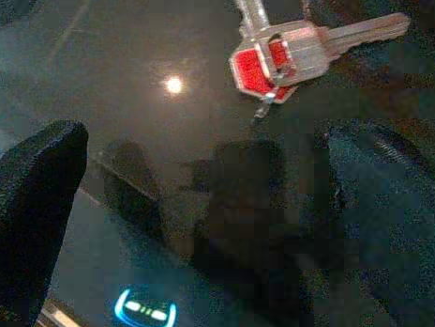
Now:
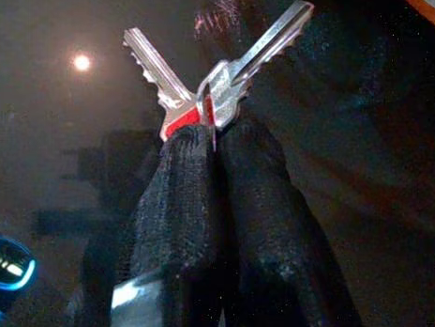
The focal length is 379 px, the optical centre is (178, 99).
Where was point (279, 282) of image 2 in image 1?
on the gripper
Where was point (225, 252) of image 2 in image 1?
on the gripper
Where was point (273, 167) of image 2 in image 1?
on the gripper
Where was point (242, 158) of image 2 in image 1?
on the gripper
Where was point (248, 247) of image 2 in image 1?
on the gripper
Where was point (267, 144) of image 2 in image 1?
on the gripper
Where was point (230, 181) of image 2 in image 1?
on the gripper
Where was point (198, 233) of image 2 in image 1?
on the gripper
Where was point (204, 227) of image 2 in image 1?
on the gripper
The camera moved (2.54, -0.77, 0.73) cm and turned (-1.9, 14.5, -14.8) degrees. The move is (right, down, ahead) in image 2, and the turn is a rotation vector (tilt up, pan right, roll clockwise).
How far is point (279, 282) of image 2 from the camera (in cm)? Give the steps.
Same point in image 1: it moves with the camera, so can't triangulate
Estimated depth ≈ 5.5 cm
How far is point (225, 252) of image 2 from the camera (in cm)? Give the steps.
Same point in image 1: it moves with the camera, so can't triangulate
Estimated depth ≈ 6.2 cm
